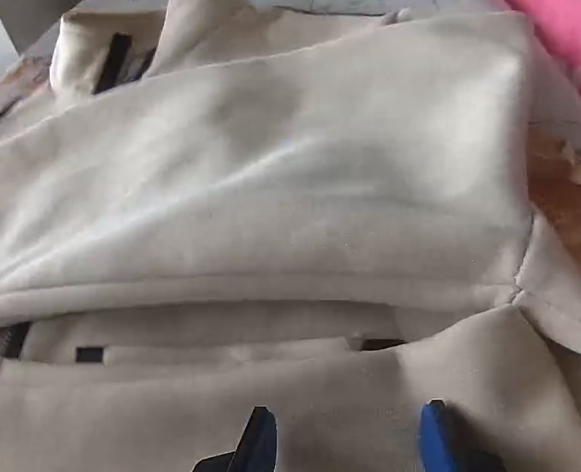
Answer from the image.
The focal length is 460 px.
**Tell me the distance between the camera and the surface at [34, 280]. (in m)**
0.163m

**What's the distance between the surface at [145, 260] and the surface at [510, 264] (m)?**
0.114m

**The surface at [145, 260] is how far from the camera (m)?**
0.148m

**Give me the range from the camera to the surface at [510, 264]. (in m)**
0.112m

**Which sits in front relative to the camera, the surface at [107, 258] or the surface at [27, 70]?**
The surface at [107, 258]

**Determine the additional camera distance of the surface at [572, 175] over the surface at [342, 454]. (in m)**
0.043m

